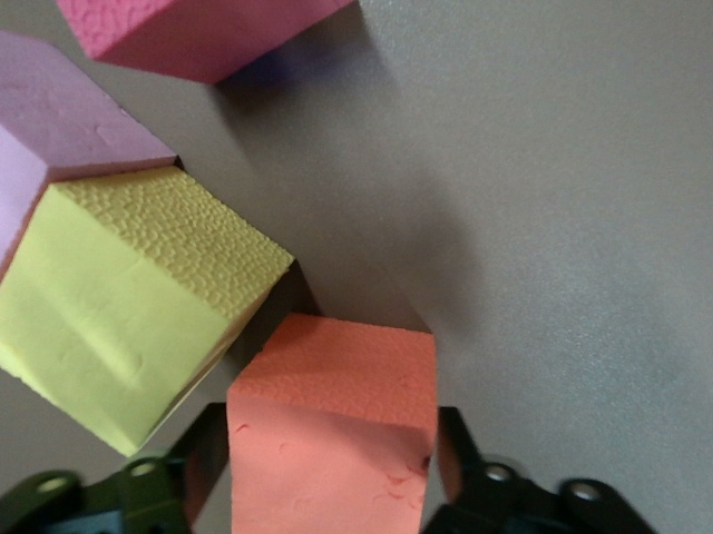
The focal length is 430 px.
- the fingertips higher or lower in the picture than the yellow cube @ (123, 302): lower
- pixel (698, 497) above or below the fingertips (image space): below
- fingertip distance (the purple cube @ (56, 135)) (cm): 13
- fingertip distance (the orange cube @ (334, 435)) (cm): 5
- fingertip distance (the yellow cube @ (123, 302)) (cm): 9
